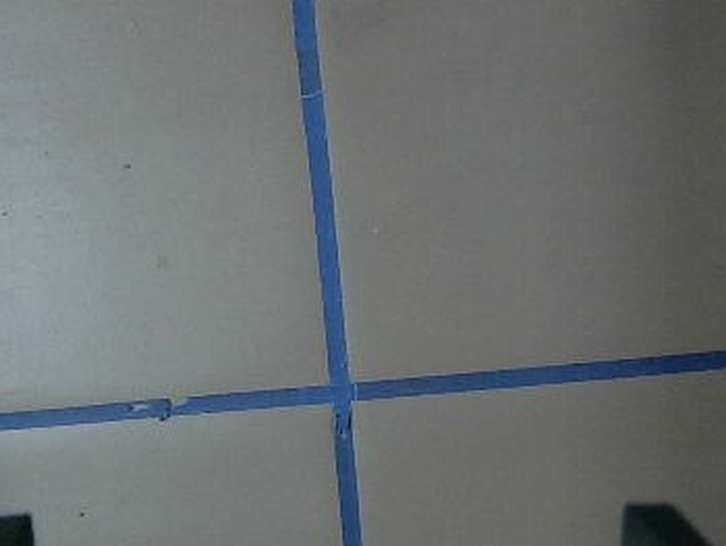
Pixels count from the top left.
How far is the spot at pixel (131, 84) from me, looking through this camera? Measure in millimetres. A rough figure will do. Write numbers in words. Four hundred fifty millimetres.
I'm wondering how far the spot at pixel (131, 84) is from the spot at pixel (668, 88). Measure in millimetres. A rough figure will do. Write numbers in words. Two hundred fifty-five millimetres.
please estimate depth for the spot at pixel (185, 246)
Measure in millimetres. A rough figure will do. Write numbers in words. Four hundred seventy-seven millimetres.
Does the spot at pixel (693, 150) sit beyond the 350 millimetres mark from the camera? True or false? True.
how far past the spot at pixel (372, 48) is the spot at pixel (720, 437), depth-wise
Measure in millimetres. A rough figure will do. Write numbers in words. Seventy-six millimetres.
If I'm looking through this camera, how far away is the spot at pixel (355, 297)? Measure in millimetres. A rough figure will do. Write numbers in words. Four hundred ninety-two millimetres.
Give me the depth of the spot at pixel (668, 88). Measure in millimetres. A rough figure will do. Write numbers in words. Four hundred sixty-nine millimetres.
